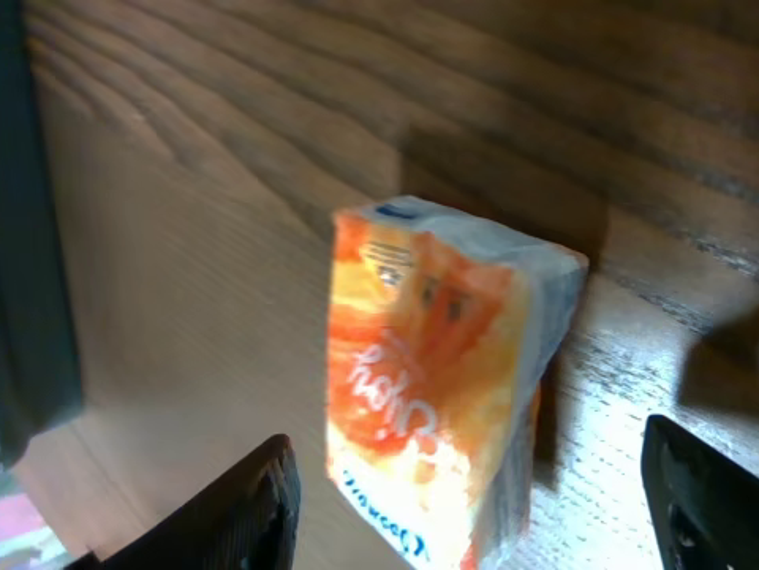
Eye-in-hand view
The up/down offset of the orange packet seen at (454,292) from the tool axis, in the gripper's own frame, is 32 millimeters up.
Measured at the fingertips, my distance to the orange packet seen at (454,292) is 34 millimeters.
